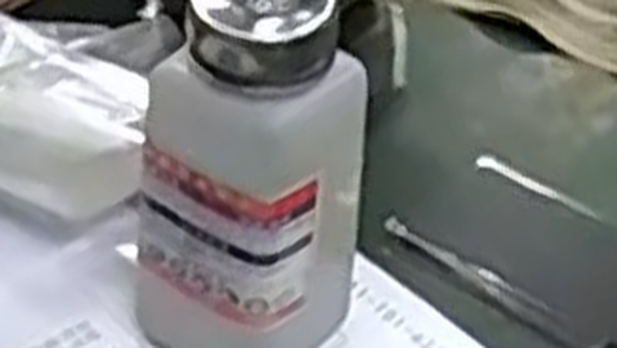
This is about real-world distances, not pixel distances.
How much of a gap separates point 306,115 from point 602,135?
0.203 meters

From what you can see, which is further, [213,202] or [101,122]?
[101,122]

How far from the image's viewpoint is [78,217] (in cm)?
49.6

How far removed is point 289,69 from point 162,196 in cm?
5.5

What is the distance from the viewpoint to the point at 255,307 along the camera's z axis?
0.419 meters

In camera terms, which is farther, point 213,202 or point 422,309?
point 422,309

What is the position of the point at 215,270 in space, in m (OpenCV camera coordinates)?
(-0.027, 0.028, 0.415)

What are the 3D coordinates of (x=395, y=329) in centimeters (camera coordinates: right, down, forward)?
(2.8, 5.1, 47.0)

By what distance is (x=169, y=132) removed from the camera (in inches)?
15.97

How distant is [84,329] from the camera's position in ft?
1.514

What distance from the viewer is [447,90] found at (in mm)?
587

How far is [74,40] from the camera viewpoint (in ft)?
1.683

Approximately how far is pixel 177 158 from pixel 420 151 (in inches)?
6.31

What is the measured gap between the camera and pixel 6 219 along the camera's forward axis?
49.3 centimetres

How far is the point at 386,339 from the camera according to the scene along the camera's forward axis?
1.533 ft

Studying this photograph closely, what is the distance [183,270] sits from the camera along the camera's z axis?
42.6cm

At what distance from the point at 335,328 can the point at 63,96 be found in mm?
121

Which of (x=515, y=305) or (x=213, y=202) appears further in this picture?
(x=515, y=305)

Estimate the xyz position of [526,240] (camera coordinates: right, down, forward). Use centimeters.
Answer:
(7.7, 2.4, 51.2)

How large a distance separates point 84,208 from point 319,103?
0.130 meters

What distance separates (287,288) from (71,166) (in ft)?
0.365
